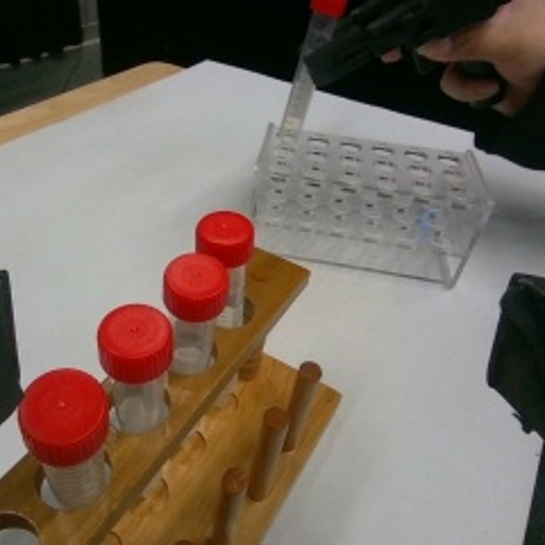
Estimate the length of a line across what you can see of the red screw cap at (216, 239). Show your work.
Real span ≈ 2.0 cm
Edge pixels: (196, 239), (253, 239)
Span in pixels = 253 - 196 = 57 px
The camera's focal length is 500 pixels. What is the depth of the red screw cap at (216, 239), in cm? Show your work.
Distance = focal length · real span / span in pixels = 500 · 2.0 / 57 = 17.5 cm
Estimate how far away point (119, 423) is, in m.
0.163
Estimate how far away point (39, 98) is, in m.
2.123
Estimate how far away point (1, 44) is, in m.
2.268
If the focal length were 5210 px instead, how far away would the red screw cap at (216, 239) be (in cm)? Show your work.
Distance = focal length · real span / span in pixels = 5210 · 2.0 / 57 = 182.8 cm
